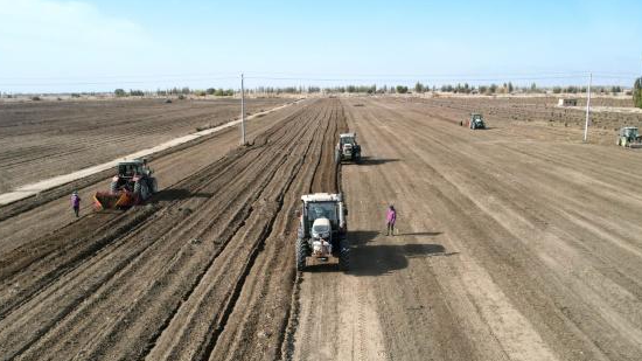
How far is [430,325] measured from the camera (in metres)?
12.3

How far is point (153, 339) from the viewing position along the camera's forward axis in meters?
11.5

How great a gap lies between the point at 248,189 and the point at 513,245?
1447 cm

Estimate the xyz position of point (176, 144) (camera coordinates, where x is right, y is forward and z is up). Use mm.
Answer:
(-13342, 49924, 3319)

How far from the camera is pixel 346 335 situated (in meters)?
11.8

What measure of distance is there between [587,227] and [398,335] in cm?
1264

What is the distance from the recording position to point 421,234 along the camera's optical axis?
65.4ft

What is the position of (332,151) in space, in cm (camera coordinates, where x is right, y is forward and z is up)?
(88, 4281, 229)

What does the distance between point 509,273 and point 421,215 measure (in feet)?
23.8

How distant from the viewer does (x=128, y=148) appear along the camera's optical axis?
47.1 m

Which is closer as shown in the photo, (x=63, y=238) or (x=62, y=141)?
(x=63, y=238)

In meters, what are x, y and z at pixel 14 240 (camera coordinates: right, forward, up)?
(-10.97, 19.16, -2.14)

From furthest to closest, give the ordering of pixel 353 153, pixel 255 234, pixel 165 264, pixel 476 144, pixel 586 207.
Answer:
pixel 476 144
pixel 353 153
pixel 586 207
pixel 255 234
pixel 165 264

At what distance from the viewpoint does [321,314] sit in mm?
12850

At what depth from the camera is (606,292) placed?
1429 cm

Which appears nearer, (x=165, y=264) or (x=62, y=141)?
(x=165, y=264)

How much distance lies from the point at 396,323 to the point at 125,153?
36.7 metres

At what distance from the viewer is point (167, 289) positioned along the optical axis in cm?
1432

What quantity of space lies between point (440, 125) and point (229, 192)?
4445 centimetres

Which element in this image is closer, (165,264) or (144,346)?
(144,346)

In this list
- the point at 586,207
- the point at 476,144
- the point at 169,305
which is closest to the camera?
the point at 169,305

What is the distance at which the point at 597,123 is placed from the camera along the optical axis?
69732 mm

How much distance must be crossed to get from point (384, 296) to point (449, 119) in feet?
217
